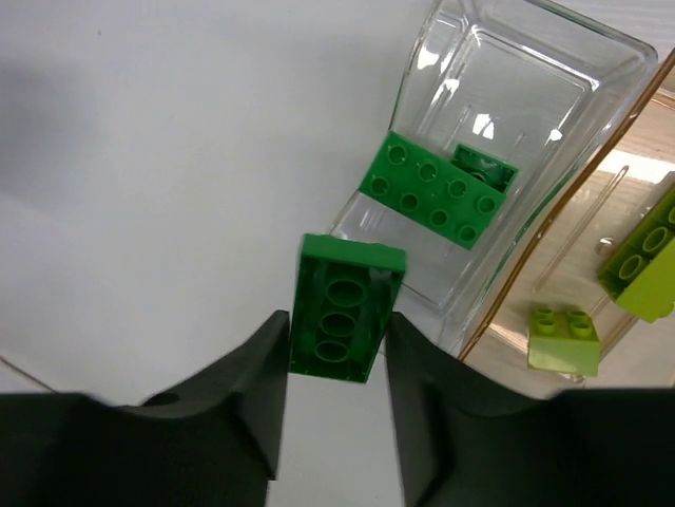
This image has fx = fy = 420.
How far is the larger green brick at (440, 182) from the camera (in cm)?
19.6
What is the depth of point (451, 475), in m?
0.060
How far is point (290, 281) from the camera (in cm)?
29.1
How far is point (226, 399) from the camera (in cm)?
7.2
